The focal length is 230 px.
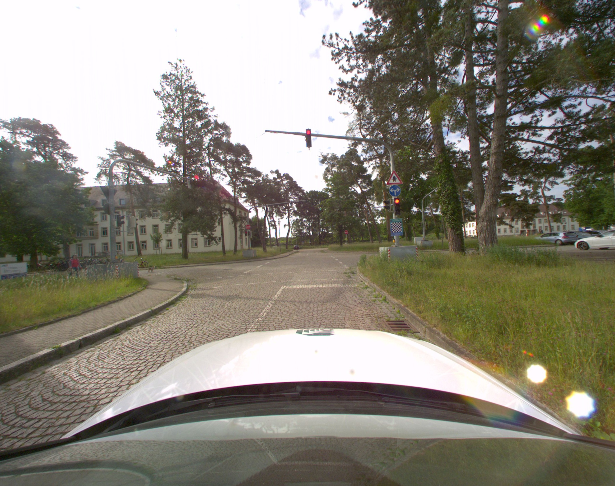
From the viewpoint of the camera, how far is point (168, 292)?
8495 mm

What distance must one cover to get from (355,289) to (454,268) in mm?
3349

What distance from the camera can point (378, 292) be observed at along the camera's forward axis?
6751 millimetres

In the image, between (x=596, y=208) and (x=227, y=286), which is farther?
(x=596, y=208)

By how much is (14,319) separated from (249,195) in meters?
26.3

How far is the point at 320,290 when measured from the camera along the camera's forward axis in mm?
7561

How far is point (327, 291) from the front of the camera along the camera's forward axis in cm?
717

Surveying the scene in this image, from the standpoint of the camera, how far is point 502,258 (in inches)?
314

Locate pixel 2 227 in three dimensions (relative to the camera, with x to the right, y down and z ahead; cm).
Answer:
(-2685, -124, 1996)

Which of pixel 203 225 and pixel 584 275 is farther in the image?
pixel 203 225

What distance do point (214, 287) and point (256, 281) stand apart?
1768 mm

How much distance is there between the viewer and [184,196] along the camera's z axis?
24.7 m

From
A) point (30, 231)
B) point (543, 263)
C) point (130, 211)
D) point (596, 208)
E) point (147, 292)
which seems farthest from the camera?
point (596, 208)

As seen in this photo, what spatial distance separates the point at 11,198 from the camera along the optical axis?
22.7 metres

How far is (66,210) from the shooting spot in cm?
2430

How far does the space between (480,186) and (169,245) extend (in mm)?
58222

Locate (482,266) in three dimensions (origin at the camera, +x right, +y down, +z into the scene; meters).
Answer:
(5.95, 0.85, 8.02)

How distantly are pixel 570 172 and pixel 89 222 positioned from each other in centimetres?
4129

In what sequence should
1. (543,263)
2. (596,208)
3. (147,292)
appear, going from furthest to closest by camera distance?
(596,208) > (147,292) > (543,263)

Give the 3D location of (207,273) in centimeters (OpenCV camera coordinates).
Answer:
(-678, 203, 1499)

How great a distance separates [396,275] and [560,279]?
3617 millimetres

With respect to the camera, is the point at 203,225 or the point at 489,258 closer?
the point at 489,258

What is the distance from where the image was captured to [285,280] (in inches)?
378
